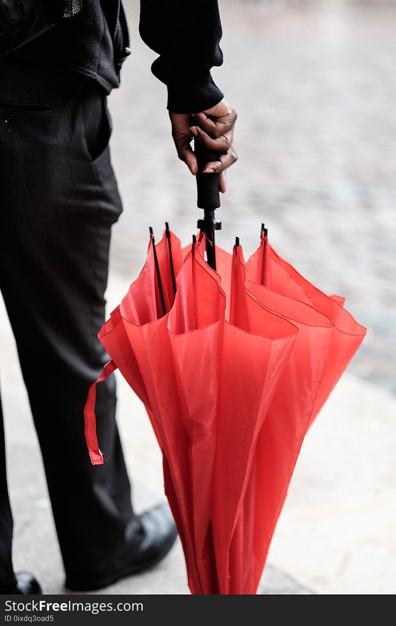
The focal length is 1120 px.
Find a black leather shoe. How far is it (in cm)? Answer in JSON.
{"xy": [137, 547], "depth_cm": 191.7}
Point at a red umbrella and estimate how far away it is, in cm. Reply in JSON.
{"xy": [225, 388], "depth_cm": 142.6}
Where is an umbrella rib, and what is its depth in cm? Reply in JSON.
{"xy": [158, 271], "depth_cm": 154.8}
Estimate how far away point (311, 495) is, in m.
2.171
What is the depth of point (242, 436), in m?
1.428
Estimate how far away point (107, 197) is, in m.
1.671
